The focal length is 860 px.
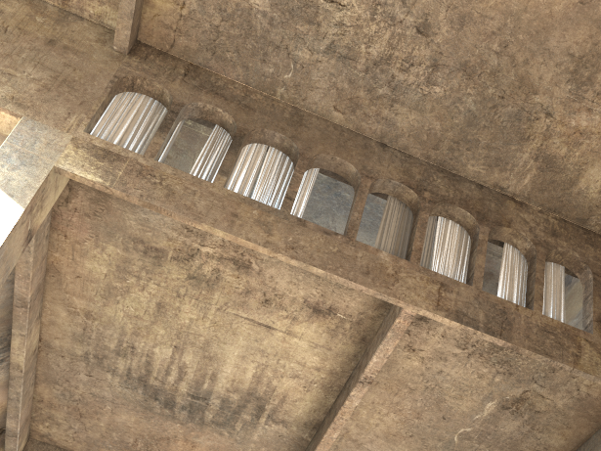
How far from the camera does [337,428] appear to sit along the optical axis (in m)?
12.4

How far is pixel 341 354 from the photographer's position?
39.7 ft

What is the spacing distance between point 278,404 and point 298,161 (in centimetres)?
401

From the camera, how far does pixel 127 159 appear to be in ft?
34.7

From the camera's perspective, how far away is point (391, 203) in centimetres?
1200

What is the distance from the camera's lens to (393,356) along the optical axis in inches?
468

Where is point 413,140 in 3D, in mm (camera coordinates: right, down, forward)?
(1583, -1169, 12170)

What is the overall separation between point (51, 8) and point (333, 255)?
5082mm

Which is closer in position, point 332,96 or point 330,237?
point 330,237

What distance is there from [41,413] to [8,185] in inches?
254

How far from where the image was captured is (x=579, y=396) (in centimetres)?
1158

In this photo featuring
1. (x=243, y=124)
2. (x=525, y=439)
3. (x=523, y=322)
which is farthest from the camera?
(x=525, y=439)

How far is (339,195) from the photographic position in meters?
15.8

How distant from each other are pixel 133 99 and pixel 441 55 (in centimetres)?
405

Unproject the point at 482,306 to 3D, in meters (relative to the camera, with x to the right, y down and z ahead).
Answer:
(2.29, 1.01, 10.67)

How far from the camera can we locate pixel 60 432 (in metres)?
15.2

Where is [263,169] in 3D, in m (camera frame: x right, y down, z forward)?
(-0.48, -0.72, 11.70)

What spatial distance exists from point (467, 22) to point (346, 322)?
4.11 m

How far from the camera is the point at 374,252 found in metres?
10.8

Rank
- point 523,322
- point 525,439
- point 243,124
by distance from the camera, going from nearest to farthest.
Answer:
1. point 523,322
2. point 243,124
3. point 525,439

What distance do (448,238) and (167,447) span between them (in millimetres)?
6411

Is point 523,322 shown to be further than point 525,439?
No

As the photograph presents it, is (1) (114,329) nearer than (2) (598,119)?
No
